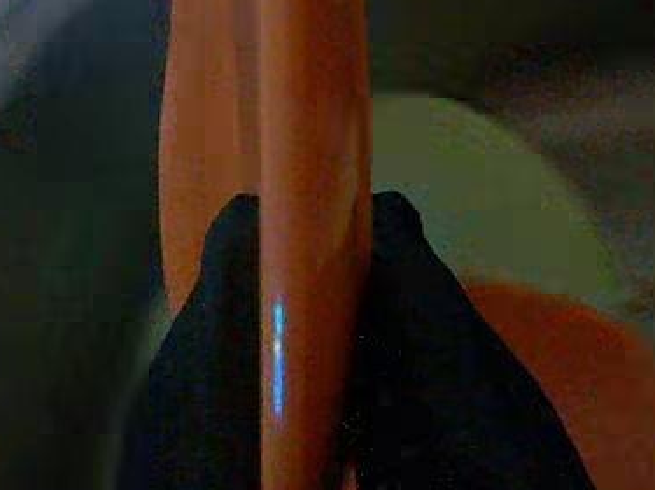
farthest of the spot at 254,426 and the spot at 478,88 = spot at 478,88
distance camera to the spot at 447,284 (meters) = 0.076
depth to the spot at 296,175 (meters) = 0.064
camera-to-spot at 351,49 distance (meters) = 0.071
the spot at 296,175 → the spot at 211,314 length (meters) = 0.017
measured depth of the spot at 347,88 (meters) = 0.070
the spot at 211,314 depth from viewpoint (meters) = 0.070
